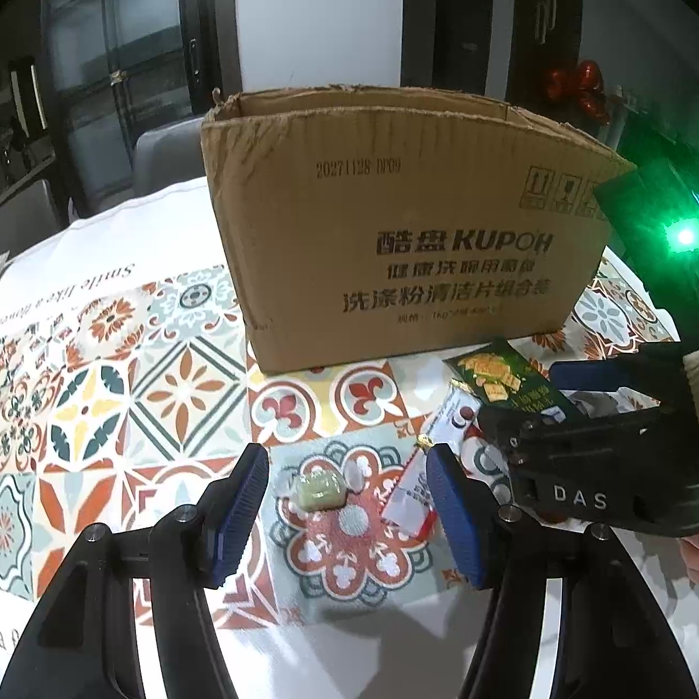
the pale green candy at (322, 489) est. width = 2.6 centimetres
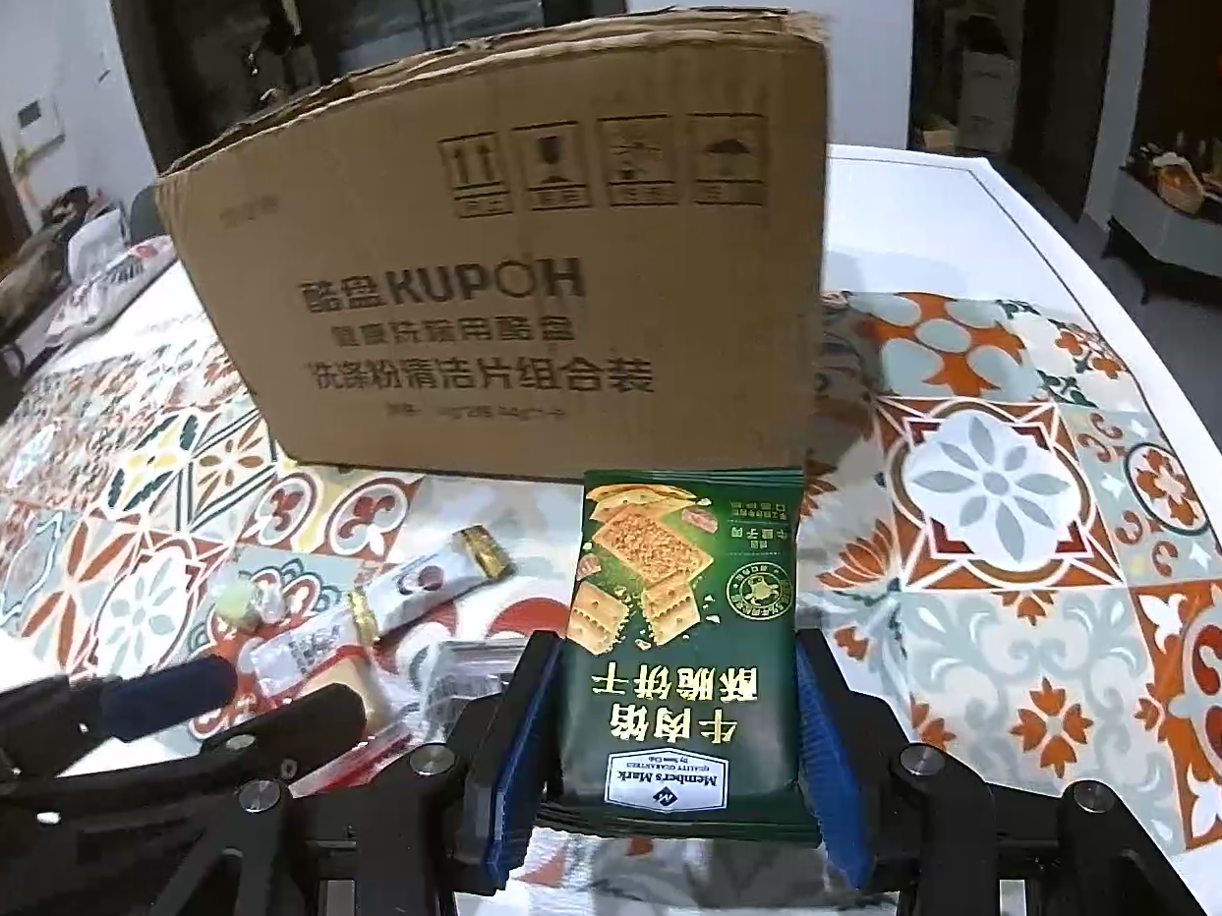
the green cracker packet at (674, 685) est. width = 4.2 centimetres
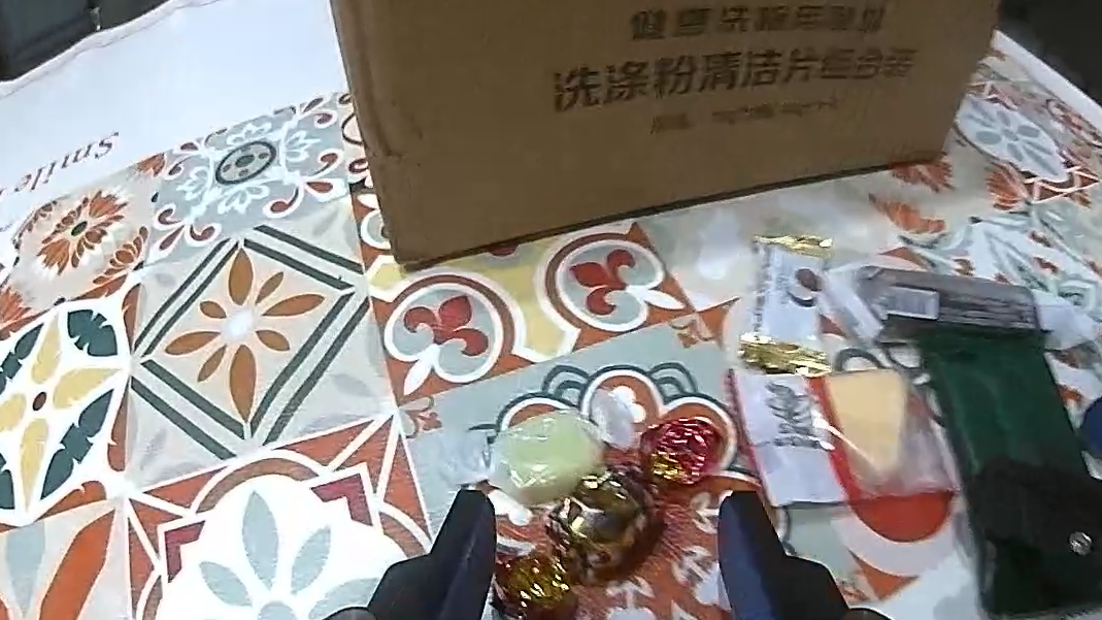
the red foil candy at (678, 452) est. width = 2.0 centimetres
